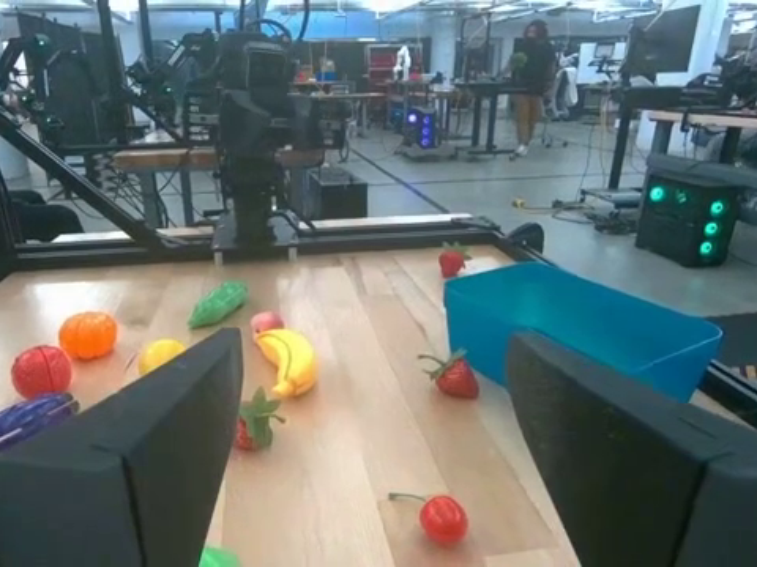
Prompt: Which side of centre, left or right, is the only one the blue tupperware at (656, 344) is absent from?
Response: left

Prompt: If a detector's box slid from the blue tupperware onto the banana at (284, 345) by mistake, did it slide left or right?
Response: left

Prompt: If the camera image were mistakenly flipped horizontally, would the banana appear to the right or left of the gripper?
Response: right

